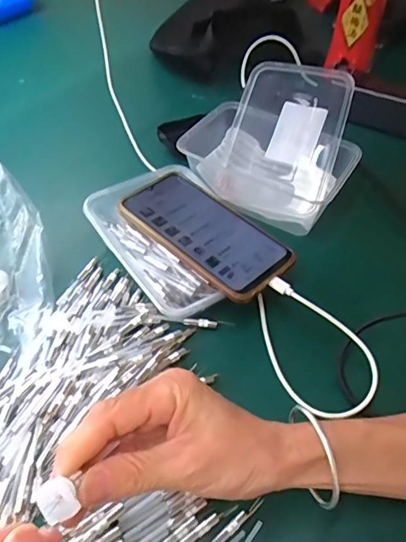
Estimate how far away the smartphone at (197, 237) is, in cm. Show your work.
Edge pixels: (143, 187), (269, 282)
Actual size parallel to the image plane ≈ 14.6 cm
Apparent size = sqrt((269 - 143)^2 + (282 - 187)^2) = 158 px
Focal length ≈ 490 px
Distance from the camera = focal length * actual size / apparent size = 490 * 14.6 / 158 = 45.3 cm
